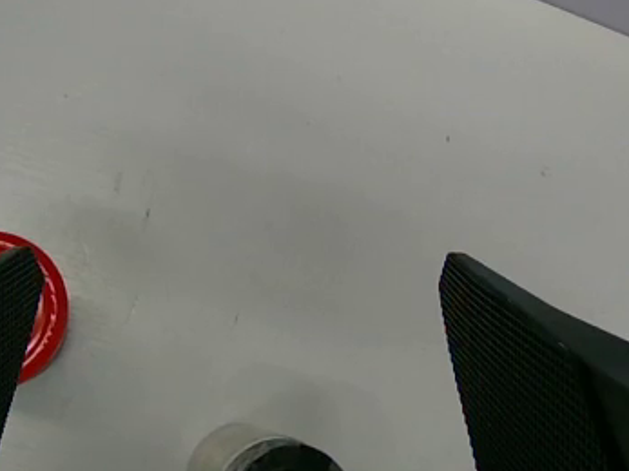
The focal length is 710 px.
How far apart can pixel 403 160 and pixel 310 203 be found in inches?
3.08

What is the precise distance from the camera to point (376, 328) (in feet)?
1.567

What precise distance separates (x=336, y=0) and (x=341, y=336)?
241mm

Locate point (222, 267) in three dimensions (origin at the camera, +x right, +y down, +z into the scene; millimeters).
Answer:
(-59, 20, 450)

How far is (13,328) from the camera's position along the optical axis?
0.135m

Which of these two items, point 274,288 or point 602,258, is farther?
point 602,258

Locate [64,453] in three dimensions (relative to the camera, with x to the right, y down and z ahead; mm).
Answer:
(-142, 123, 401)

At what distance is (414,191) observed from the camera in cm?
50.6

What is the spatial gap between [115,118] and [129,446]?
200mm

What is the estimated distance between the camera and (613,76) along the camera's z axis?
583 mm

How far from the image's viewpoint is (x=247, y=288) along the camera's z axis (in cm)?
45.3

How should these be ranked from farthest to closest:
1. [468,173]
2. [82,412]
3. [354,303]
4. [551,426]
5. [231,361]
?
1. [468,173]
2. [354,303]
3. [231,361]
4. [82,412]
5. [551,426]

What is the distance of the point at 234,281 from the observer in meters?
0.452

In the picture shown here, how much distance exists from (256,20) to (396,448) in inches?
11.86

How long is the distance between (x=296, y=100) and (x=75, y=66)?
0.150 metres

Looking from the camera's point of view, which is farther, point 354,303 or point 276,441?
point 354,303

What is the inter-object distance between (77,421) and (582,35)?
1.569 ft

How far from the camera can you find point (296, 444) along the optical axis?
13.49 inches

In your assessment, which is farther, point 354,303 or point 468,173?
point 468,173

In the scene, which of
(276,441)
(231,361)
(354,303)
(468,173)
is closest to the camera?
(276,441)

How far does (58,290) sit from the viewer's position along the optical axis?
292 millimetres

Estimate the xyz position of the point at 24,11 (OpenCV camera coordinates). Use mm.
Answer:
(-187, -144, 436)

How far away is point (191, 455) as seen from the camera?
424 mm
